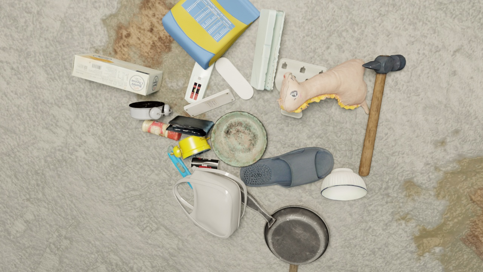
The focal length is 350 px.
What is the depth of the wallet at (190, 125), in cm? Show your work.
Edges: (168, 122), (210, 130)
Real span: about 11.6 cm
Apparent span = sqrt((210 - 168)^2 + (130 - 122)^2) = 43 px
Distance = focal length * real span / apparent span = 350 * 11.6 / 43 = 94.4 cm
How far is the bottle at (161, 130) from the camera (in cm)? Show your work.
Edges: (142, 124), (181, 135)
Real span: about 11.6 cm
Apparent span = sqrt((181 - 142)^2 + (135 - 124)^2) = 41 px
Distance = focal length * real span / apparent span = 350 * 11.6 / 41 = 99.0 cm
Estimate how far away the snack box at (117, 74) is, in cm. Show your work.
Edges: (73, 61), (160, 85)
Real span: about 24.5 cm
Apparent span = sqrt((160 - 73)^2 + (85 - 61)^2) = 90 px
Distance = focal length * real span / apparent span = 350 * 24.5 / 90 = 95.3 cm
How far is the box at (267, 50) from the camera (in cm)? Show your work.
Edges: (273, 10), (261, 90)
Real span: about 20.7 cm
Apparent span = sqrt((273 - 261)^2 + (90 - 10)^2) = 81 px
Distance = focal length * real span / apparent span = 350 * 20.7 / 81 = 89.4 cm
